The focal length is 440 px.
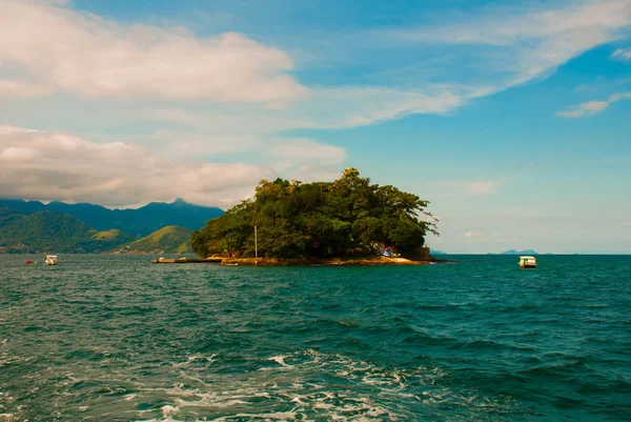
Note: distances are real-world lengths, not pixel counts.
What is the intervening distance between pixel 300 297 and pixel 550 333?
1980cm

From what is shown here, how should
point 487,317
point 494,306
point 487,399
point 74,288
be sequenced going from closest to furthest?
point 487,399
point 487,317
point 494,306
point 74,288

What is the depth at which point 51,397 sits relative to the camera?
40.4ft

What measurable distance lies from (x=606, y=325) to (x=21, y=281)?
212 ft

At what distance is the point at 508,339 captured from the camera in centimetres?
2025

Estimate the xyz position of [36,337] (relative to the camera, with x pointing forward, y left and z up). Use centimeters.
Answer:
(2050, 1293, -584)

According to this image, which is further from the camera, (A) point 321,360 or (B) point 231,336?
(B) point 231,336

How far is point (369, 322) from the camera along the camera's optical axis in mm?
24297

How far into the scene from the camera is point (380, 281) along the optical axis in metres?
53.8

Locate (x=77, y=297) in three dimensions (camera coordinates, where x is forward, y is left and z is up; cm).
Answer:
(3847, 2070, -749)

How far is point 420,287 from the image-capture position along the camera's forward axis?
4644cm

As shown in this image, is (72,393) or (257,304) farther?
(257,304)

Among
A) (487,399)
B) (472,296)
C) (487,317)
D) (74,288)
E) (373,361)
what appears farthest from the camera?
(74,288)

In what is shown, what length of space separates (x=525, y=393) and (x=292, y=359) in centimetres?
785

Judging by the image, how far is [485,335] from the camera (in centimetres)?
2119

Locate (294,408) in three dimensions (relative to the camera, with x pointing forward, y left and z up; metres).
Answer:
(11.47, 0.53, -5.12)

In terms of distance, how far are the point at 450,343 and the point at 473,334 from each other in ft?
9.04

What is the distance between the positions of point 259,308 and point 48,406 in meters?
18.8

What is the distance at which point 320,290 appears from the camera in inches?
1639

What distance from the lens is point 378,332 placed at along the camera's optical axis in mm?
21734

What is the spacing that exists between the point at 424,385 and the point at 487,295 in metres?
29.0

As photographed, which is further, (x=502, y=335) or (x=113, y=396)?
(x=502, y=335)

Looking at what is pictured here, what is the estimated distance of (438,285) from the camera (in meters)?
49.3
